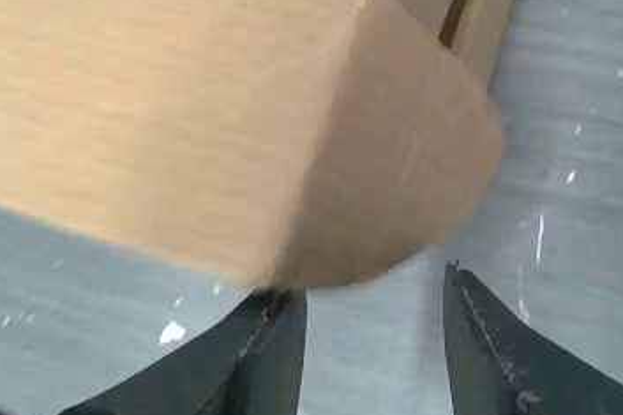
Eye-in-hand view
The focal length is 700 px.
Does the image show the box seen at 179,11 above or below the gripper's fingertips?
above
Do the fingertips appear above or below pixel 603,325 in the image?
above
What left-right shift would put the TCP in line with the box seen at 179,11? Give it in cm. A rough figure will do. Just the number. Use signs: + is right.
-4
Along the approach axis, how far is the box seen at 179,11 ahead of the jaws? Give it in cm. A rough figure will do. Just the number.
3
